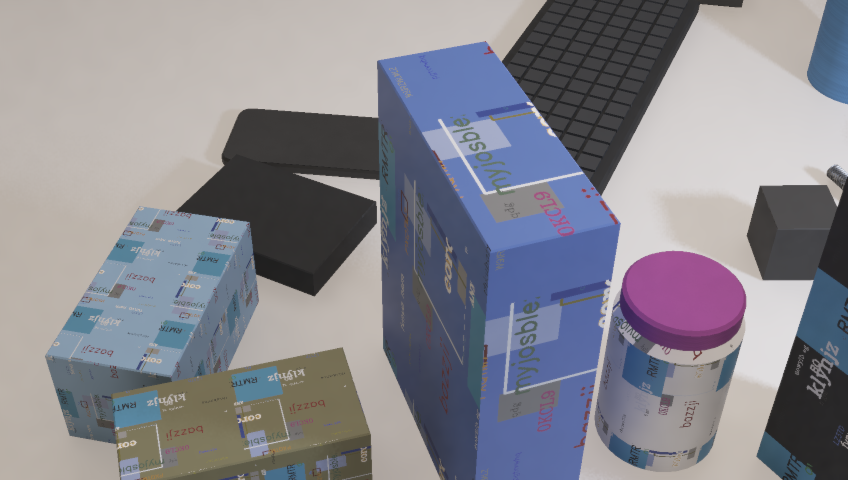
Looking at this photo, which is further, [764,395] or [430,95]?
[764,395]

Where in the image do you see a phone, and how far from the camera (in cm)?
(307,142), 87.6 cm

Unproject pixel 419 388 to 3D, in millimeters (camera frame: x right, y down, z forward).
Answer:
(-3, 85, 646)

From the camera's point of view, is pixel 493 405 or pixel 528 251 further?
pixel 493 405

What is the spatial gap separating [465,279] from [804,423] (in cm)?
23.0

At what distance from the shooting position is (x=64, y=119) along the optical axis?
911 millimetres

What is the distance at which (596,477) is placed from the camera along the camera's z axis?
2.126 ft

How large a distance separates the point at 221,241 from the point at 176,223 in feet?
0.114

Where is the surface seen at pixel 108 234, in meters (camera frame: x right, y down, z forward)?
(-0.226, -0.004, 0.804)

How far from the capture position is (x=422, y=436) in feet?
2.184

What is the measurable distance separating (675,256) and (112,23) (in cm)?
62.2

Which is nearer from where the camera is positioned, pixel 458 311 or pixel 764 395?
pixel 458 311

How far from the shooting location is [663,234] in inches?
31.89

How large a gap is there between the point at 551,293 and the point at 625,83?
0.469 metres

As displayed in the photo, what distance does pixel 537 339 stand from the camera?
51.5cm

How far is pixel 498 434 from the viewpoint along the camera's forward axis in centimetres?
55.2

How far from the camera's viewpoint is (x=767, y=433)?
2.108 feet

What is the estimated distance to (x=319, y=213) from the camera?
79.0 centimetres
